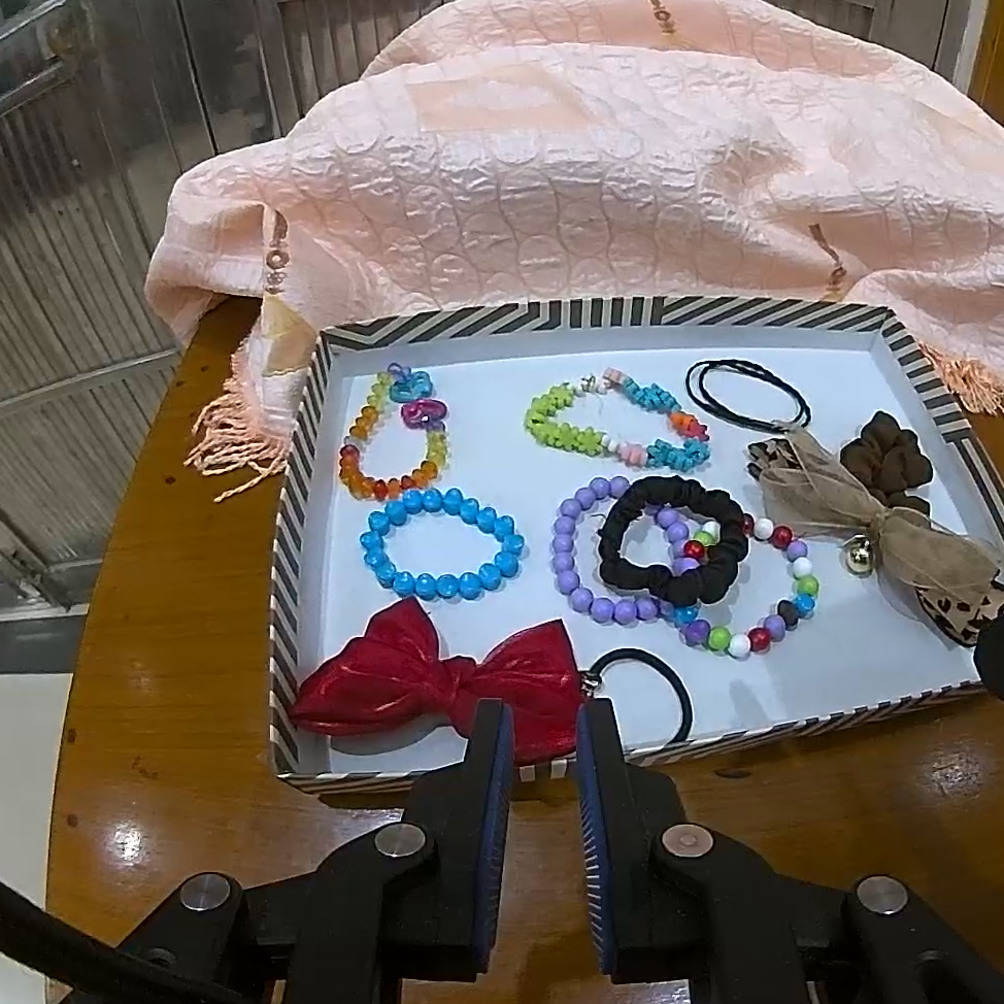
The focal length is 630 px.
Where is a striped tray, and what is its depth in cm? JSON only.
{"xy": [865, 662], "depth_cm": 24.5}
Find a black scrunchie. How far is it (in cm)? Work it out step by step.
Pixel: (710, 582)
Edges: (606, 520), (741, 559)
Apparent size = √((741 - 606)² + (559 - 520)²) = 141 px
True size ≈ 5.8 cm
Depth = focal length · true size / apparent size = 630 · 5.8 / 141 = 25.9 cm
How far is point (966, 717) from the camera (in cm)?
23.2
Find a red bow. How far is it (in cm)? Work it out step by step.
Pixel: (390, 675)
Edges: (329, 660), (584, 697)
Apparent size = √((584 - 329)² + (697 - 660)²) = 258 px
True size ≈ 9.5 cm
Depth = focal length · true size / apparent size = 630 · 9.5 / 258 = 23.2 cm
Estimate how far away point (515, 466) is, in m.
0.30
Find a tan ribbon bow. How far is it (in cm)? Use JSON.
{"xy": [807, 484], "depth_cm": 26.2}
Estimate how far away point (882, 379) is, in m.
0.34
